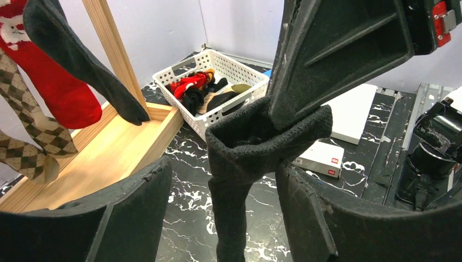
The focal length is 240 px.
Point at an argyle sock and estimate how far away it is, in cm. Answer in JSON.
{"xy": [21, 155], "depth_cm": 44.3}
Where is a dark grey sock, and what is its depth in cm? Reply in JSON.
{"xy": [247, 144], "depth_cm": 11.8}
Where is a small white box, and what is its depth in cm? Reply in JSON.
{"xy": [321, 158], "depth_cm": 46.7}
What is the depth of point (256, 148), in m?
0.115
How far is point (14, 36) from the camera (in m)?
0.335
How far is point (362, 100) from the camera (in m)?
0.598
